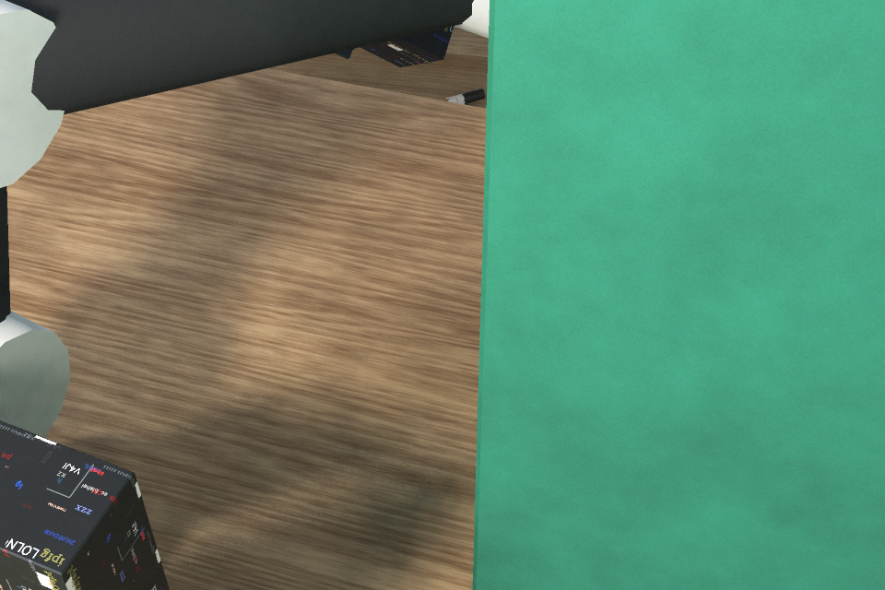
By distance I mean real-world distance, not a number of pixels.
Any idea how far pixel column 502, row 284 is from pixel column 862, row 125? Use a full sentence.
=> The distance separating pixel column 502, row 284 and pixel column 862, row 125 is roughly 14.5 cm.
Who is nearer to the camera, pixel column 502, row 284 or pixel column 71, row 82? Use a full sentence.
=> Between pixel column 502, row 284 and pixel column 71, row 82, the lens is nearest to pixel column 502, row 284.
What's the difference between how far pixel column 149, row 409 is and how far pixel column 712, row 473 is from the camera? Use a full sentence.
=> The depth gap between pixel column 712, row 473 and the farther pixel column 149, row 409 is 47.0 cm.
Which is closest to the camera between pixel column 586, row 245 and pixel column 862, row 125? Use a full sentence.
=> Between pixel column 862, row 125 and pixel column 586, row 245, the nearer to the camera turns out to be pixel column 862, row 125.
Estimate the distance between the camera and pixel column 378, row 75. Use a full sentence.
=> Measured from the camera, pixel column 378, row 75 is 231.3 cm away.
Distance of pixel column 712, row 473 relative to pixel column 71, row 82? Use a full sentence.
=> In the real scene, pixel column 71, row 82 and pixel column 712, row 473 are separated by 38.1 cm, point to point.
